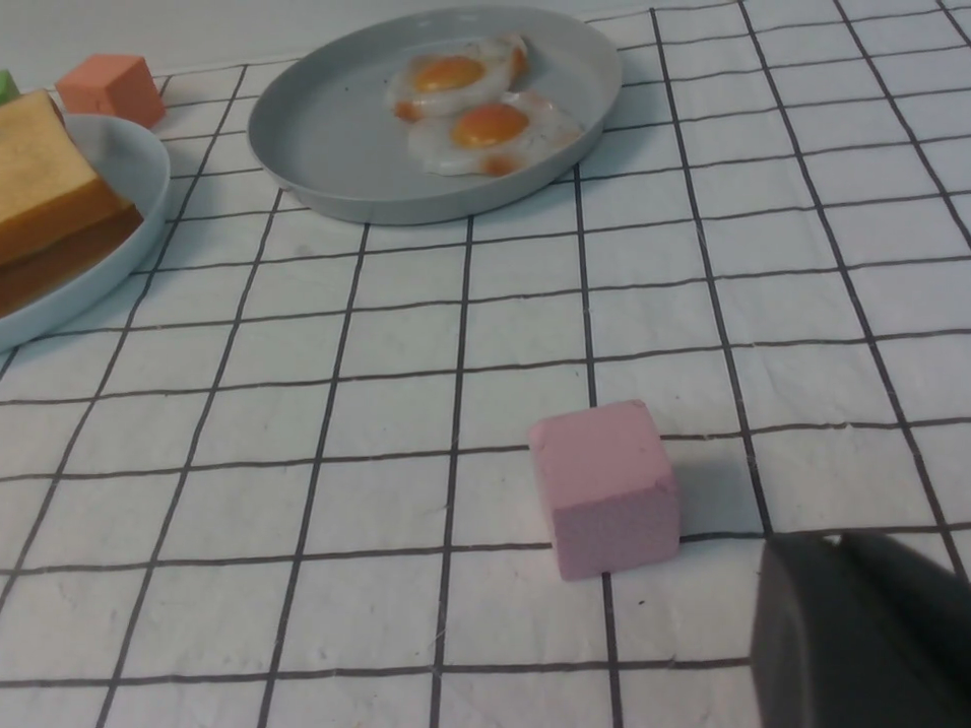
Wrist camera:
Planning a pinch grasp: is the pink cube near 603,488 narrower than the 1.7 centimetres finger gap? no
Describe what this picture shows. A white surface with a grid of dark lines holds a few coloured cubes and two dishes of food, one with fried eggs and one with bread, while a dark object shows at the lower right corner.
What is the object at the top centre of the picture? It is a grey plate with two fried eggs on it.
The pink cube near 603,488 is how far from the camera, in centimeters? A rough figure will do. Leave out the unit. 25
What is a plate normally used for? Holding and serving food.
